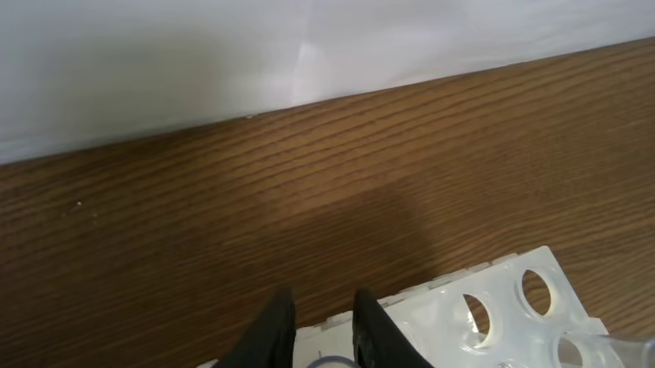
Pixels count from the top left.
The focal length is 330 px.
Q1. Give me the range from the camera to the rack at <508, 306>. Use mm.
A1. 123 millimeters

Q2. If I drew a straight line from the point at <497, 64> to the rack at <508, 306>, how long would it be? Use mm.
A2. 252 millimeters

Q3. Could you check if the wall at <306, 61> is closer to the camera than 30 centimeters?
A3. Yep

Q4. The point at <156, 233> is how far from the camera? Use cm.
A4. 19.7 centimeters

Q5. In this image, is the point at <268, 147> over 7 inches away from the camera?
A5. Yep

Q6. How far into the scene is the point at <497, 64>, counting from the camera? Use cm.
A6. 30.0 centimeters

